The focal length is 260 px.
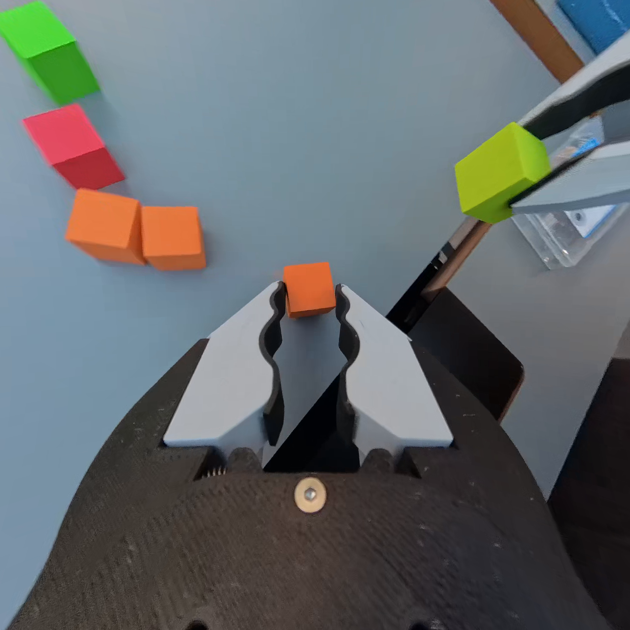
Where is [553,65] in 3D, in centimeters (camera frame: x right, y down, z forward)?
(24.0, -25.1, 26.6)

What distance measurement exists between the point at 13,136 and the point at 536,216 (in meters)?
0.35

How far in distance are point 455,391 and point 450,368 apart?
127 millimetres

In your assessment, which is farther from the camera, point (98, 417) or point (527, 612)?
point (98, 417)

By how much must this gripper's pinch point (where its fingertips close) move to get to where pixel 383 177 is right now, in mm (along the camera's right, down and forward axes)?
(52, -90, 48)

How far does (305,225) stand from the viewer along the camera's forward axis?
17.9cm

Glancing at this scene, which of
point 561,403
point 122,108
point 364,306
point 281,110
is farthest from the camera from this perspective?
point 561,403

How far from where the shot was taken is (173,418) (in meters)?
0.07

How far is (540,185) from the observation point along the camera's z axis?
102 mm

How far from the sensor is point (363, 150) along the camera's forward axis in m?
0.20

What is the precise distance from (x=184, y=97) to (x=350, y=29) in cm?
15.1

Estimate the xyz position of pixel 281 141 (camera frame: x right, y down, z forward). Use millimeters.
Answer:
(-23, -121, 184)

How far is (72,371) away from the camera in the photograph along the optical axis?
0.13 metres

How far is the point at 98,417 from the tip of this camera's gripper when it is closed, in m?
0.13

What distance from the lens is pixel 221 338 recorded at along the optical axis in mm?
95

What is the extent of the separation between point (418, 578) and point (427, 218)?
0.21 meters

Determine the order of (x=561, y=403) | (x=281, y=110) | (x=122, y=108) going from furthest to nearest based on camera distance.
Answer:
(x=561, y=403), (x=281, y=110), (x=122, y=108)

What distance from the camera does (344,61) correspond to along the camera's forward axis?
0.21m

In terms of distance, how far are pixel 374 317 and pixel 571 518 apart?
200 millimetres

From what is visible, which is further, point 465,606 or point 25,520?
point 25,520

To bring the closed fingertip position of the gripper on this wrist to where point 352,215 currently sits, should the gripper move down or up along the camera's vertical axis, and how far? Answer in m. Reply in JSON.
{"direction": "up", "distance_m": 0.057}

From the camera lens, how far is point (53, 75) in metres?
0.14

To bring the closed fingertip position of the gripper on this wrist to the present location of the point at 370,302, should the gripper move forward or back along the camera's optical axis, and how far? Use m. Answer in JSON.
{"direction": "forward", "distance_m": 0.029}

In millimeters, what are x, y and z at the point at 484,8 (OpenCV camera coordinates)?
(166, -300, 259)

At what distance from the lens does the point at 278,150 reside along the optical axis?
182 millimetres

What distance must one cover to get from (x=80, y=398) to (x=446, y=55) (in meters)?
0.38

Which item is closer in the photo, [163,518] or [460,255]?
[163,518]
